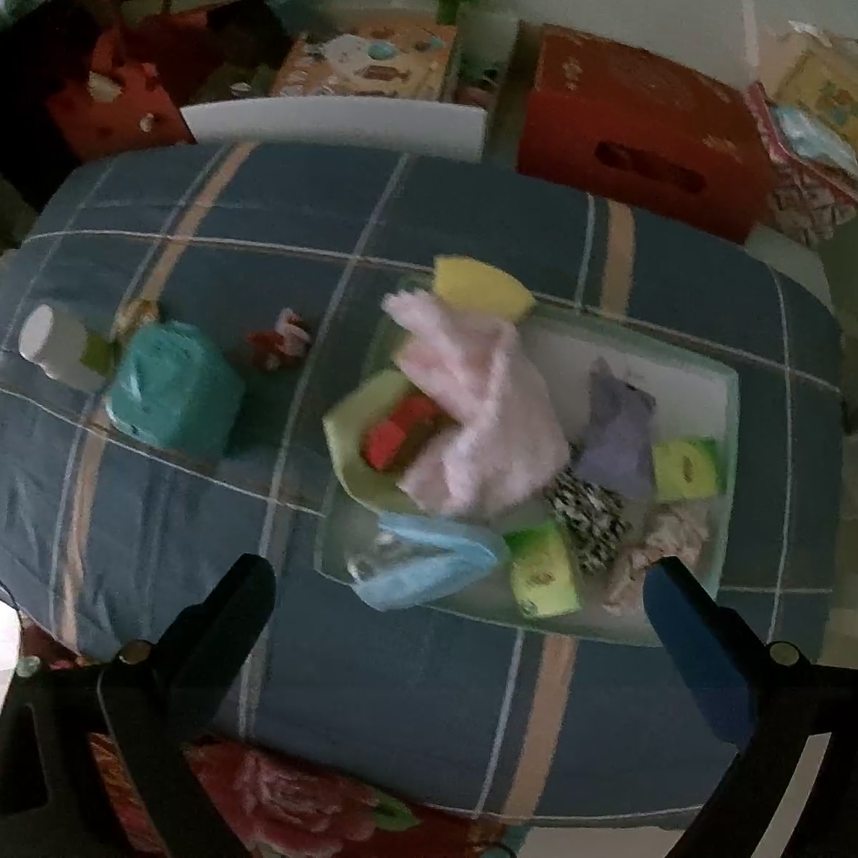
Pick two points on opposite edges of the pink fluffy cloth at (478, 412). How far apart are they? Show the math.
Real size ≈ 13.8 cm
Opposite edges: (469, 311), (489, 517)
Size in pixels = sqrt((489 - 469)^2 + (517 - 311)^2) = 207 px
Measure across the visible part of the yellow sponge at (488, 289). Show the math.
Real size ≈ 7.4 cm
Opposite edges: (433, 275), (536, 302)
Size in pixels = sqrt((536 - 433)^2 + (302 - 275)^2) = 106 px
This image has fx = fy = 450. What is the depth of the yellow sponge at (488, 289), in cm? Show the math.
Depth = focal length * real size / size in pixels = 450 * 7.4 / 106 = 31.4 cm
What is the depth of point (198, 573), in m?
0.298
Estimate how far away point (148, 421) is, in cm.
24.5
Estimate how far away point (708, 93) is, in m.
0.428
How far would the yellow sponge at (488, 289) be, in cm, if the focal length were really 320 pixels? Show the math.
Depth = focal length * real size / size in pixels = 320 * 7.4 / 106 = 22.3 cm
